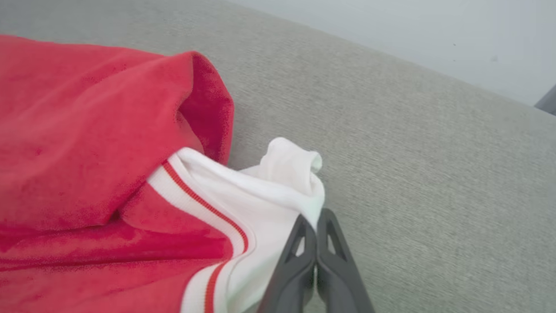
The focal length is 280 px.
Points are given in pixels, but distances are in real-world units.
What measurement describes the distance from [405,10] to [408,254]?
1.257ft

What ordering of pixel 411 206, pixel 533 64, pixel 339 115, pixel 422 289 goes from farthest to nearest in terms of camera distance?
pixel 533 64 > pixel 339 115 > pixel 411 206 > pixel 422 289

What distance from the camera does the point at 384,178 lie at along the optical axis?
0.220m

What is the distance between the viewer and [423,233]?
0.645ft

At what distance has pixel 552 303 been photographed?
17.3 centimetres

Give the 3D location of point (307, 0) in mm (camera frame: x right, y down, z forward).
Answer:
(49, -256, 472)

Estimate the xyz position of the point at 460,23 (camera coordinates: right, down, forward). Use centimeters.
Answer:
(27.0, -19.8, 39.6)

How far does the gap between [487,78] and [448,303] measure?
16.57 inches

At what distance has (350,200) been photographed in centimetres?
20.9

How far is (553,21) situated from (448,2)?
141 millimetres

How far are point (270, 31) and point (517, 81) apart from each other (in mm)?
406

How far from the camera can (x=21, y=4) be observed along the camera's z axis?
0.363 meters

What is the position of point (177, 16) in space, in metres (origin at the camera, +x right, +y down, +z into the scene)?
(-0.114, -0.159, 0.341)

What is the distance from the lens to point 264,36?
0.324 meters

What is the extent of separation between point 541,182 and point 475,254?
0.375 feet

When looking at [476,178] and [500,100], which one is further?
[500,100]

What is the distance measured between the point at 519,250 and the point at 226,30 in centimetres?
34.8

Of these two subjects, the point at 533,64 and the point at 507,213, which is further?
the point at 533,64

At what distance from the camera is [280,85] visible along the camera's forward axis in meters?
0.275

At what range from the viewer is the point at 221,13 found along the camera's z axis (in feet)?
1.150

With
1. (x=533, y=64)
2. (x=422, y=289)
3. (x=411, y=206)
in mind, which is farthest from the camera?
(x=533, y=64)

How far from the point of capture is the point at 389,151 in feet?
0.774

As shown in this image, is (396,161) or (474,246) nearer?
(474,246)
